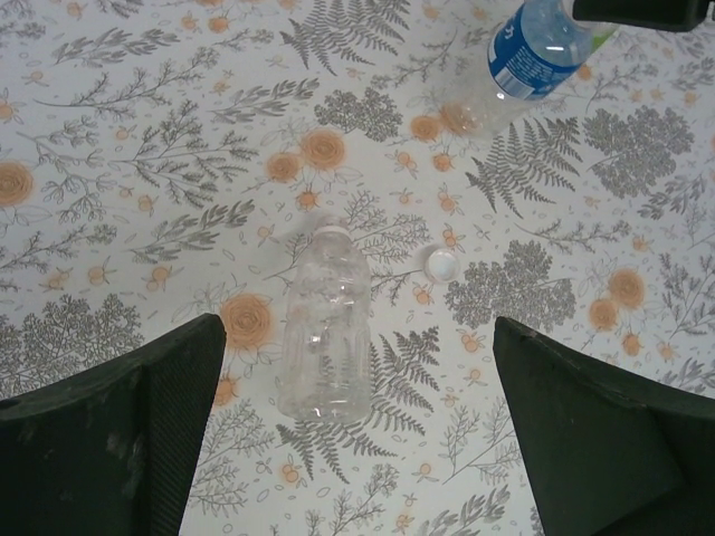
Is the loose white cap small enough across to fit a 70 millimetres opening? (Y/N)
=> Y
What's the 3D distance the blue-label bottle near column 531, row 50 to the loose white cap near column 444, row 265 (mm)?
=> approximately 180 millimetres
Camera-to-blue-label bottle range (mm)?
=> approximately 318 millimetres
